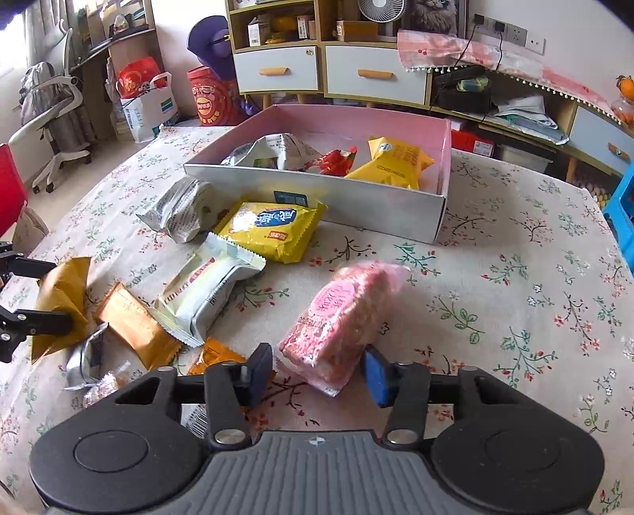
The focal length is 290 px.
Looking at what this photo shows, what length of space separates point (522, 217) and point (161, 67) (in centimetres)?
199.8

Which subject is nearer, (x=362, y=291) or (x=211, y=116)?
(x=362, y=291)

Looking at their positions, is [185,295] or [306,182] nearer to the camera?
[185,295]

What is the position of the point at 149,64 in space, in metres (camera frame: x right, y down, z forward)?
(-0.932, -1.188, 1.092)

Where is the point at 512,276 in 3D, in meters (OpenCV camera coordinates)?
(0.158, -0.003, 0.202)

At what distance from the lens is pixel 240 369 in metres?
0.09

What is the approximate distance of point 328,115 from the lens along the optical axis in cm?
35.8

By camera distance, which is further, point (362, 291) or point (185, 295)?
point (185, 295)

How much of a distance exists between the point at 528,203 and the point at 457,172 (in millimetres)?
94

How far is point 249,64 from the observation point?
36.39 inches

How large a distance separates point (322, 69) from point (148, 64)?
3.484 ft

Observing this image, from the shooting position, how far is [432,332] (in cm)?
17.7

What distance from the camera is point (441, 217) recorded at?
0.20 meters

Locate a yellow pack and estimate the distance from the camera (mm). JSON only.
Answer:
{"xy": [396, 162], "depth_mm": 225}

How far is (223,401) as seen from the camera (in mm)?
70

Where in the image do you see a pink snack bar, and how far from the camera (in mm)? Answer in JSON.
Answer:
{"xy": [337, 317], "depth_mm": 133}

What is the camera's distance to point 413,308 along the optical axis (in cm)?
19.0

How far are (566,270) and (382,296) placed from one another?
0.677 ft

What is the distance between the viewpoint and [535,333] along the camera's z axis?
16.7cm
